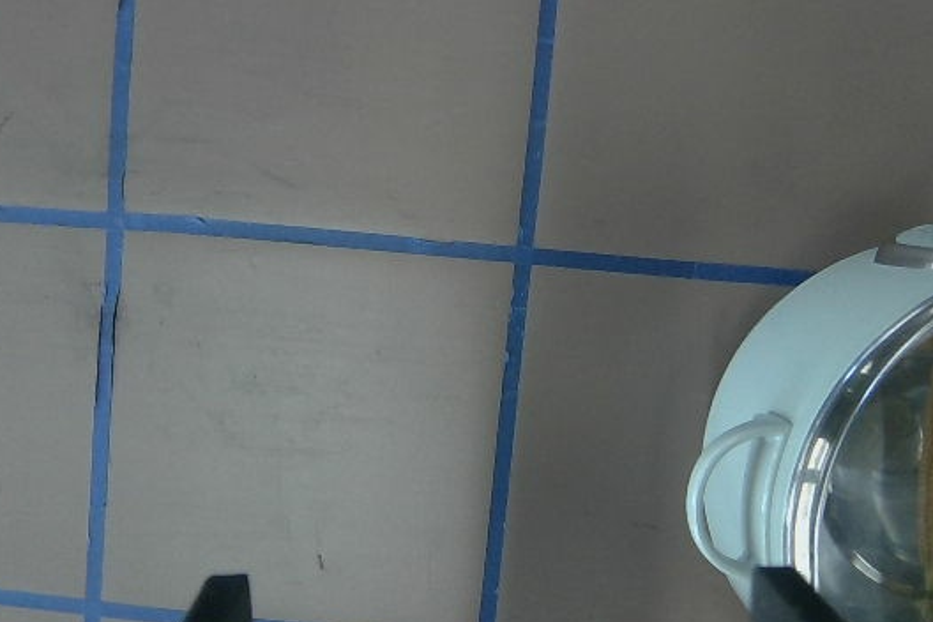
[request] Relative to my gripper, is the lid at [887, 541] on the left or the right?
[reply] Right
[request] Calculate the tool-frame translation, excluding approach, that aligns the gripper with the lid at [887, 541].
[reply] Right: 0.232m, then down: 0.102m
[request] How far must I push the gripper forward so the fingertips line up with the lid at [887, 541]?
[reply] About 0.265m
